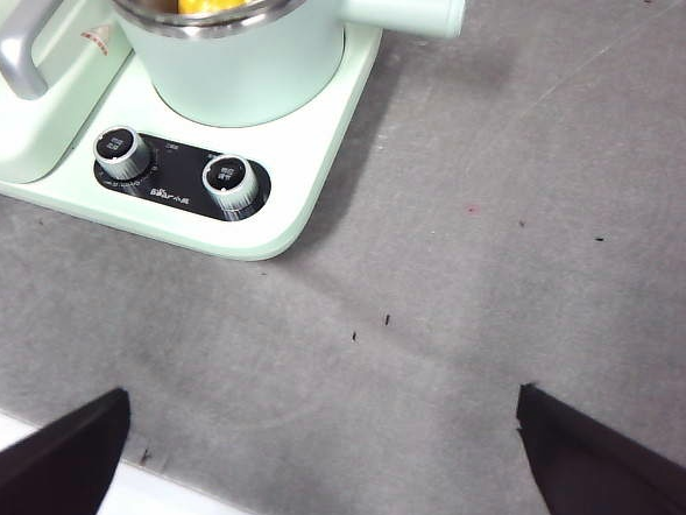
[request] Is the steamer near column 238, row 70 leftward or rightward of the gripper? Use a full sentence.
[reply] For alignment with the steamer near column 238, row 70, the direction of travel is left.
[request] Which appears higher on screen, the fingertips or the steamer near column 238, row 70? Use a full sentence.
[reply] In the camera image, the steamer near column 238, row 70 appears higher than the fingertips.
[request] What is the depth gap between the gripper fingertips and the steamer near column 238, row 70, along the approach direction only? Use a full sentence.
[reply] For the fingertips to be even with the steamer near column 238, row 70, the arm must advance 26.0 centimetres.
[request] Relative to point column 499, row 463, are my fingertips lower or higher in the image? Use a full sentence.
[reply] The fingertips are higher in the image.
